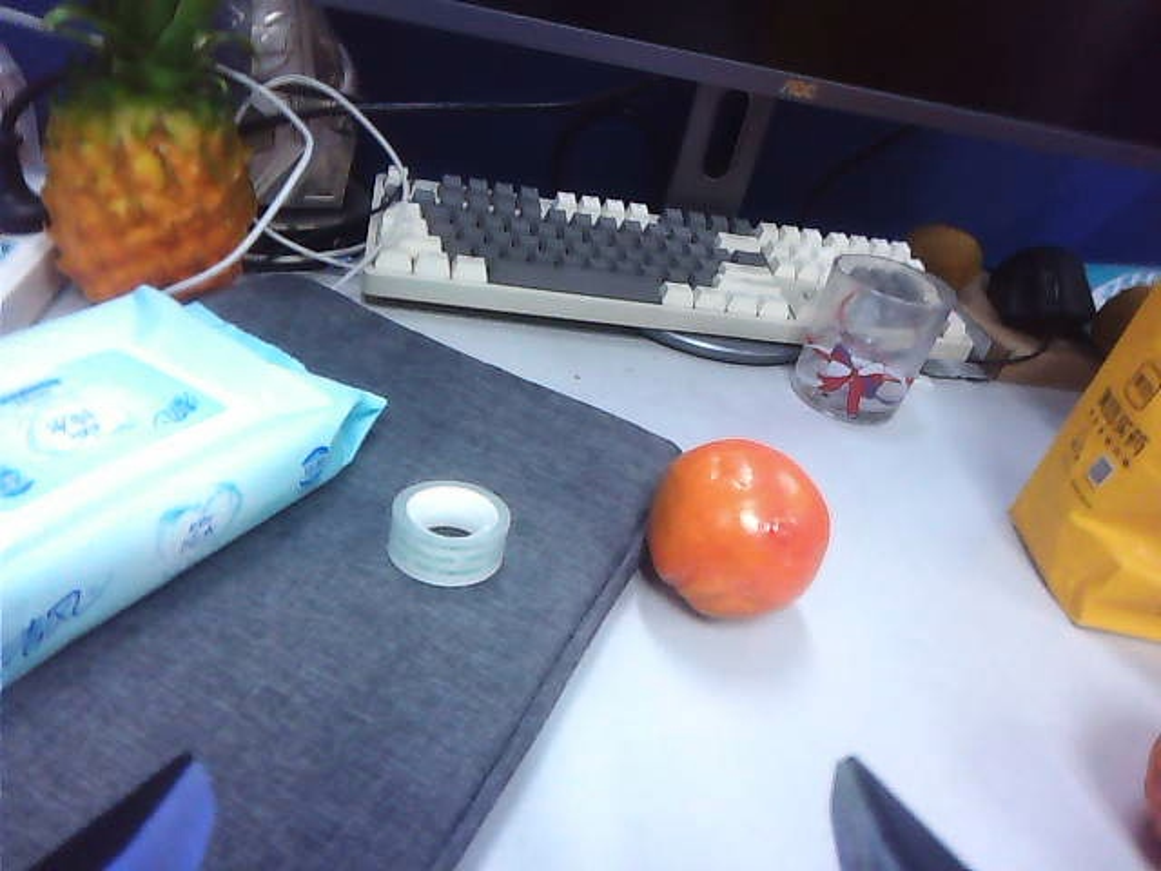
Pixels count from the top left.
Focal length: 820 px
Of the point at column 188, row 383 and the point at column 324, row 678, the point at column 188, row 383 is higher.
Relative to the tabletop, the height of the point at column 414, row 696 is 23 millimetres.
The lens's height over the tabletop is 256 millimetres.
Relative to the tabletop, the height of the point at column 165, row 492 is 62 millimetres.
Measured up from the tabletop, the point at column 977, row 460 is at 0 millimetres.
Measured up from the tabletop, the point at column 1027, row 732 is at 0 millimetres.
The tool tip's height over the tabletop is 172 millimetres.
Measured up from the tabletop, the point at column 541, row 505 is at 25 millimetres.
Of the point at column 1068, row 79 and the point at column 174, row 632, the point at column 1068, row 79 is higher.
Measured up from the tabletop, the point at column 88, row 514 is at 64 millimetres.
